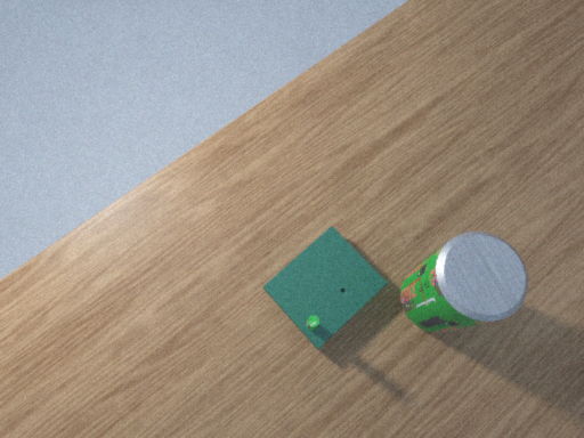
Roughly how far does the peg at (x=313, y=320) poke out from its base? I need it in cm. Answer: 3.9
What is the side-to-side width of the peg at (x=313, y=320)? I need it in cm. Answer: 1.0
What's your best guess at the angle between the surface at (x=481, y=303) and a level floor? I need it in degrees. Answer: 0
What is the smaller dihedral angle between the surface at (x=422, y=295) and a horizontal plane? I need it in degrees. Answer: 90
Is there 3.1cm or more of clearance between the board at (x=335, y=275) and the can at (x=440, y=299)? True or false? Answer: false
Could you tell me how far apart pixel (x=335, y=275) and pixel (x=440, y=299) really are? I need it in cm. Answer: 11.9
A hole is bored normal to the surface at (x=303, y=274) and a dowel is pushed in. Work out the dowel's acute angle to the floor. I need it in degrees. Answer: 90
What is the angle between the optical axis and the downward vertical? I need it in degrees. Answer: 18
